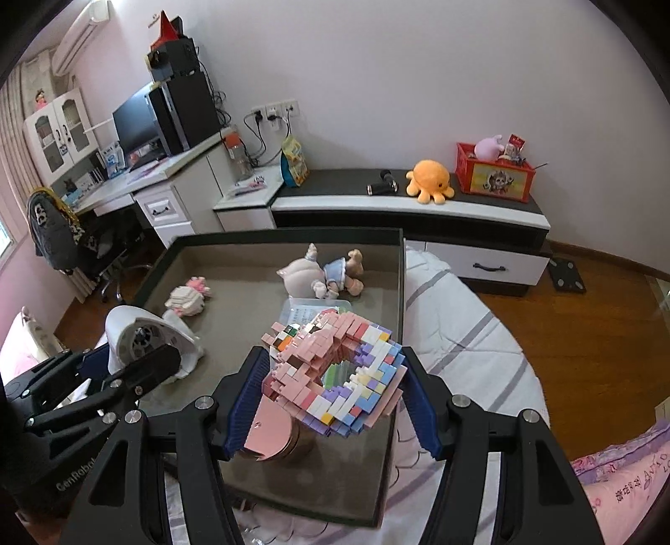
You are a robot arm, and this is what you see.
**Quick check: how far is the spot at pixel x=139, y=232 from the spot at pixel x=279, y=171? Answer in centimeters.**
111.4 centimeters

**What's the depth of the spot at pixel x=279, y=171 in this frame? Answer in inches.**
46.5 inches

